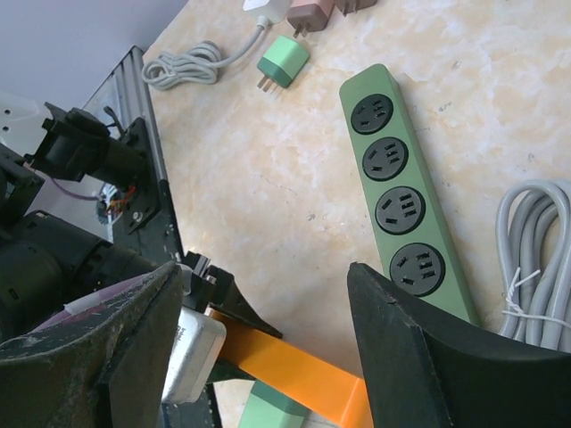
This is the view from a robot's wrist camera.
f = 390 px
Query: If you crop this photo from the bottom edge upward, is the green power strip @ (403, 205) the last of the two to be cut away, compared with the small green plug @ (283, 61)?
Result: no
Query: If the green power strip @ (403, 205) and the small green plug @ (283, 61) traded places in a tray, with the small green plug @ (283, 61) moving to where the green power strip @ (403, 205) is, which way in the image would the small green plug @ (283, 61) move, right or left?
Result: right
Query: Shove the small green plug @ (283, 61) toward the green power strip @ (403, 205): does it go left or right in this picture?
Result: right
Query: With +z pointing forward from the camera, does the small green plug @ (283, 61) have the greater z coordinate compared with the green power strip @ (403, 205)?
Result: yes
